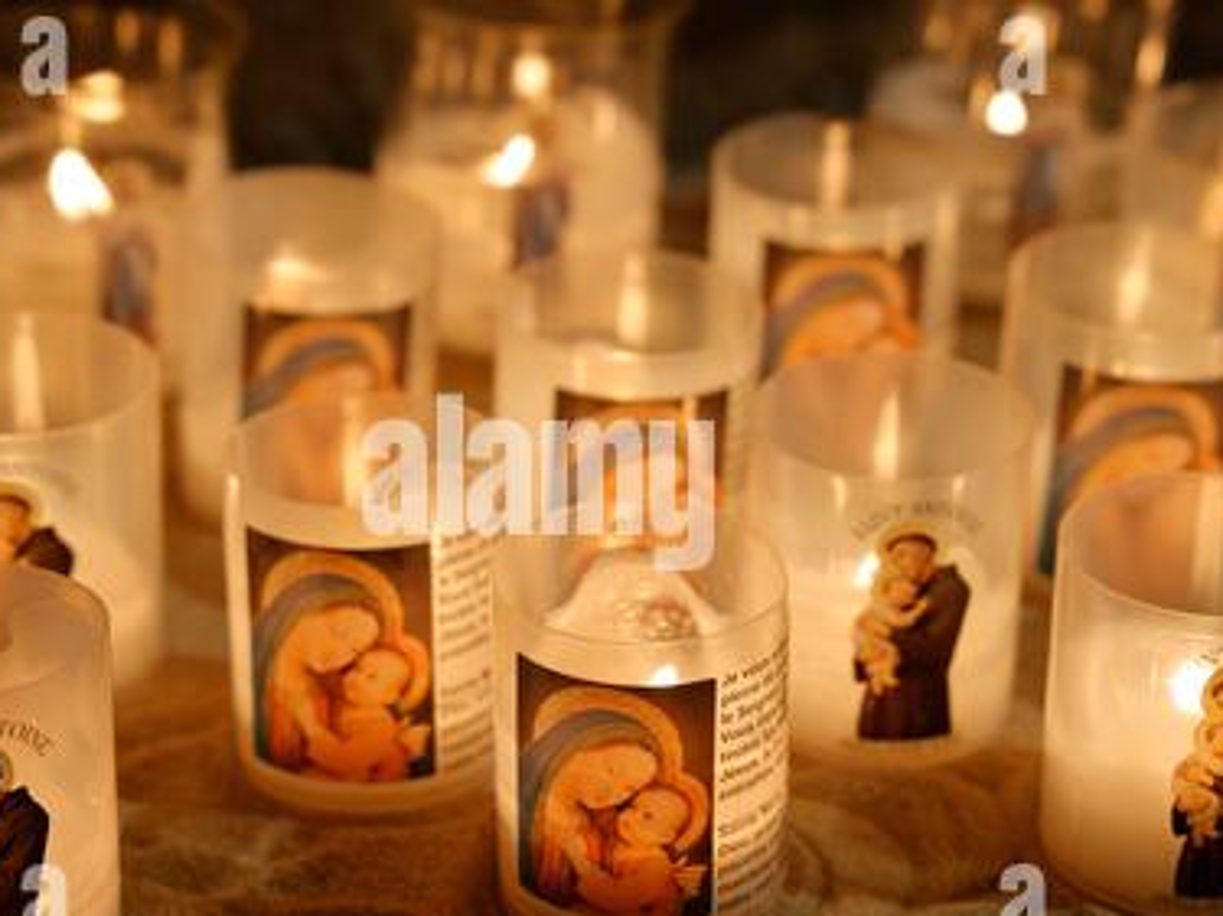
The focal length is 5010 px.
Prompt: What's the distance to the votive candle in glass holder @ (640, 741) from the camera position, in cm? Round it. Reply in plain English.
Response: From the lens, the votive candle in glass holder @ (640, 741) is about 91 centimeters away.

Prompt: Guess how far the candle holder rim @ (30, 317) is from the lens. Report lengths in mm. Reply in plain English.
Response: The candle holder rim @ (30, 317) lies at roughly 1031 millimeters from the camera.

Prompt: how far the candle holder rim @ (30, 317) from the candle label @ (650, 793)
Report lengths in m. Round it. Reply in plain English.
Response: A string stretched from the candle holder rim @ (30, 317) to the candle label @ (650, 793) would measure 0.20 meters.

